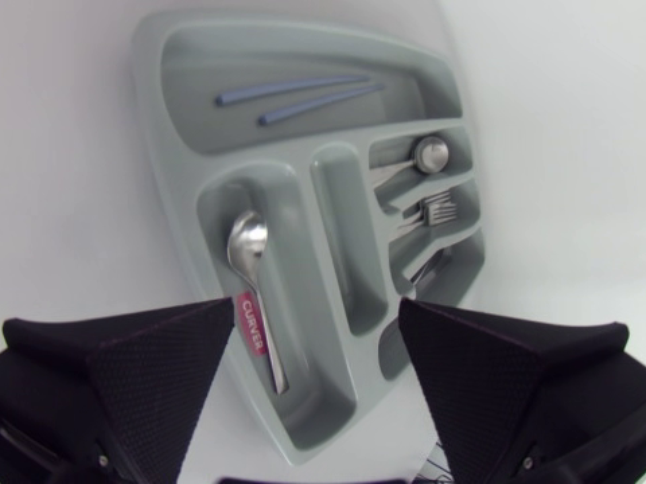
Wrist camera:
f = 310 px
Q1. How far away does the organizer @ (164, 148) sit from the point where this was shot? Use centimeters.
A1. 11 centimeters

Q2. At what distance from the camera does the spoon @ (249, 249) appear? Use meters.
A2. 0.17 meters

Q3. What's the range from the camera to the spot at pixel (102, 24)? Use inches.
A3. 4 inches

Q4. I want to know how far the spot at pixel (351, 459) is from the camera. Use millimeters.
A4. 270 millimeters

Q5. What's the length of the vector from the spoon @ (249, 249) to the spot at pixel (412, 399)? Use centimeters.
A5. 33 centimeters

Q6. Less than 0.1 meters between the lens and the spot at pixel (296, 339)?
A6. no

